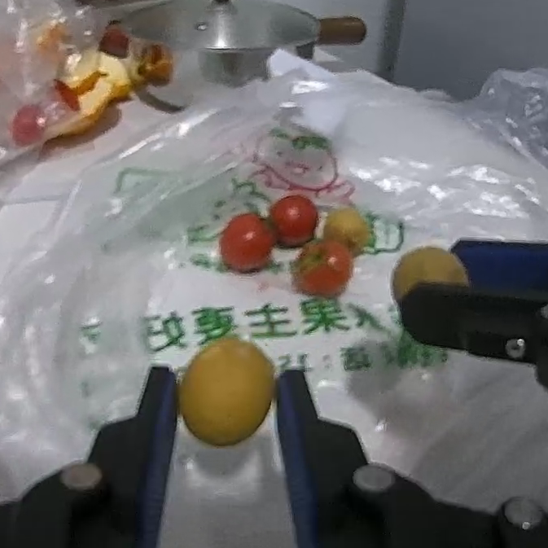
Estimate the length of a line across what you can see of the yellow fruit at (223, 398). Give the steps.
Real size ≈ 2.7 cm
Endpoints: (210, 444), (241, 340)
Apparent size = sqrt((241 - 210)^2 + (444 - 340)^2) = 109 px
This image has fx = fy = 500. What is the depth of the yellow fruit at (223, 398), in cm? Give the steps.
Depth = focal length * real size / apparent size = 500 * 2.7 / 109 = 12.4 cm
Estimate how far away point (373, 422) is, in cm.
19.1
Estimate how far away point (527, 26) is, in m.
0.44
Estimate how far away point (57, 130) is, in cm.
33.1
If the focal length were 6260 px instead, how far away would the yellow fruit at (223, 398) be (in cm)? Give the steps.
Depth = focal length * real size / apparent size = 6260 * 2.7 / 109 = 155.1 cm
